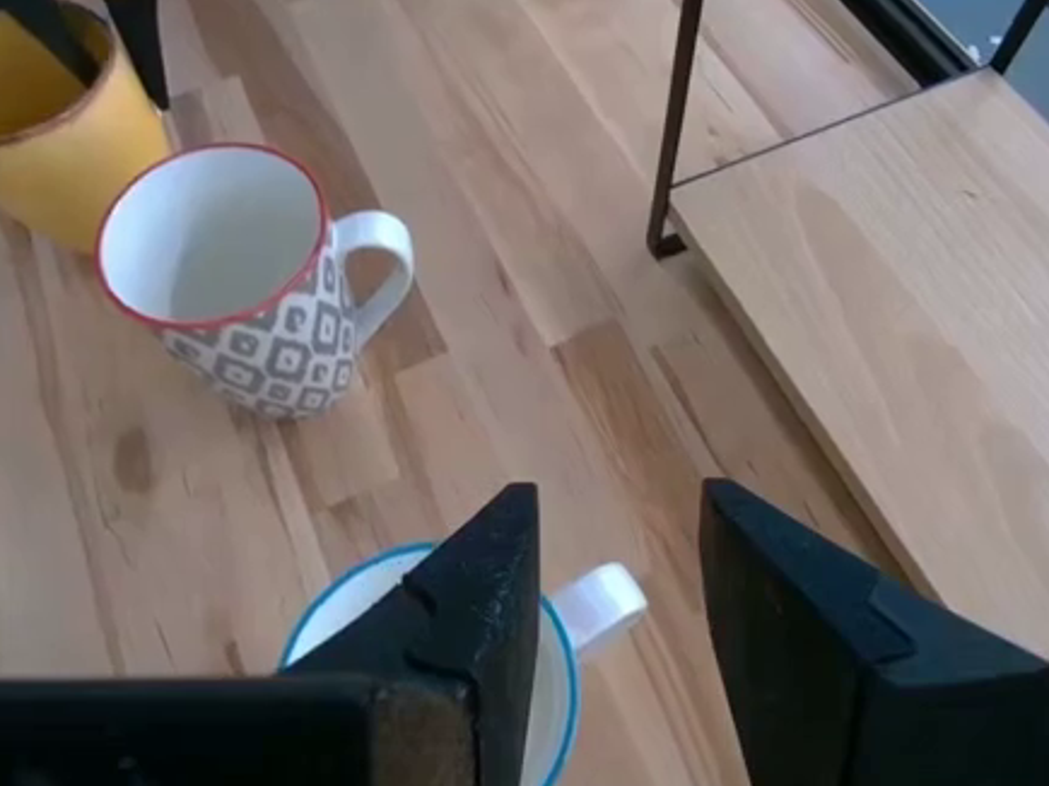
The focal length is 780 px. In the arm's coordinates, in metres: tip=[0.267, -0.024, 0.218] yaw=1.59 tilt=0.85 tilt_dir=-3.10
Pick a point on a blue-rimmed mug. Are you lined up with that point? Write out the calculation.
Blue-rimmed mug: at (594, 608)
Where the gripper would land, going straight down: (592, 695)
Error right in the image ≈ -0.001 m
Error up in the image ≈ 0.015 m
Image right, in the arm's axes = (cos(yaw), sin(yaw)) = (cos(1.59), sin(1.59)) = (-0.019, 1.000)
Image up, in the arm's axes = (-sin(yaw), cos(yaw)) = (-1.000, -0.019)
Move = error right × image right + error up × image up = -0.001 × (-0.019, 1.000) + 0.015 × (-1.000, -0.019) = (-0.015, -0.001) m
Target = tip + move = (0.267, -0.024) + (-0.015, -0.001) = (0.252, -0.025) m
Length of the move = √((-0.015)² + (-0.001)²) = 0.015 m
Lined up (within 0.02 m)? 0.015 < 0.02, so yes
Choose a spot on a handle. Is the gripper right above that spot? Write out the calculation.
Handle: at (370, 230)
Where the gripper would land, going straight down: (592, 695)
Error right in the image ≈ -0.082 m
Error up in the image ≈ 0.155 m
Image right, in the arm's axes = (cos(yaw), sin(yaw)) = (cos(1.59), sin(1.59)) = (-0.019, 1.000)
Image up, in the arm's axes = (-sin(yaw), cos(yaw)) = (-1.000, -0.019)
Move = error right × image right + error up × image up = -0.082 × (-0.019, 1.000) + 0.155 × (-1.000, -0.019) = (-0.153, -0.085) m
Target = tip + move = (0.267, -0.024) + (-0.153, -0.085) = (0.114, -0.109) m
Length of the move = √((-0.153)² + (-0.085)²) = 0.175 m
Lined up (within 0.02 m)? 0.175 ≥ 0.02, so no
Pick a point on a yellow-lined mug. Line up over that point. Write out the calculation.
Yellow-lined mug: at (54, 138)
Where the gripper would land, going straight down: (592, 695)
Error right in the image ≈ -0.216 m
Error up in the image ≈ 0.201 m
Image right, in the arm's axes = (cos(yaw), sin(yaw)) = (cos(1.59), sin(1.59)) = (-0.019, 1.000)
Image up, in the arm's axes = (-sin(yaw), cos(yaw)) = (-1.000, -0.019)
Move = error right × image right + error up × image up = -0.216 × (-0.019, 1.000) + 0.201 × (-1.000, -0.019) = (-0.197, -0.220) m
Target = tip + move = (0.267, -0.024) + (-0.197, -0.220) = (0.070, -0.244) m
Length of the move = √((-0.197)² + (-0.220)²) = 0.295 m
Lined up to begin with (within 0.02 m)? 0.295 ≥ 0.02, so no
